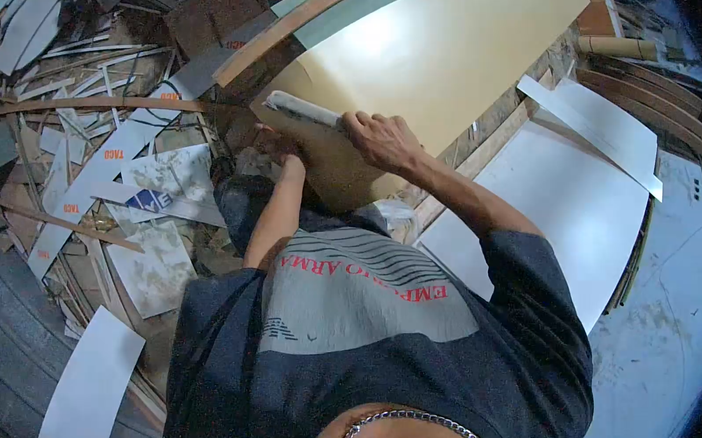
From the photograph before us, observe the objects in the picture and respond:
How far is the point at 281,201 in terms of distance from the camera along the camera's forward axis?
435mm

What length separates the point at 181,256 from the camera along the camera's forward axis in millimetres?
1138

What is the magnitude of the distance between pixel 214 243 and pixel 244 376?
1.152 metres

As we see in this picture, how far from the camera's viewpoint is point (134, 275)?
40.60 inches

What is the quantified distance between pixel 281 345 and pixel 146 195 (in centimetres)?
119.2

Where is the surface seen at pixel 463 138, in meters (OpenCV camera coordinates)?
(0.744, -0.517, 1.606)

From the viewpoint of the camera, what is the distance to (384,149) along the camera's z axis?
1.298 ft

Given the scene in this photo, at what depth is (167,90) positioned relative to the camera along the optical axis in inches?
36.43

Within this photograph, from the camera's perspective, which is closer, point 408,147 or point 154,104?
point 408,147

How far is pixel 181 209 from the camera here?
43.03 inches

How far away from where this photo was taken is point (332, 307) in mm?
257

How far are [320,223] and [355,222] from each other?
7.7 centimetres

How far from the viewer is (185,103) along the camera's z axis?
3.173ft

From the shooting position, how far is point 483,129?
65.66 inches

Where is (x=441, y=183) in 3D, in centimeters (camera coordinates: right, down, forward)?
(13.1, -5.1, 37.8)

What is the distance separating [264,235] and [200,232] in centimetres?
98.1

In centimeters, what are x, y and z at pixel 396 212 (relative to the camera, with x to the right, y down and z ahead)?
(27.5, -3.8, 161.0)

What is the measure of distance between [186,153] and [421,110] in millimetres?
1721

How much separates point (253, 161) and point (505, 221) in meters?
1.113
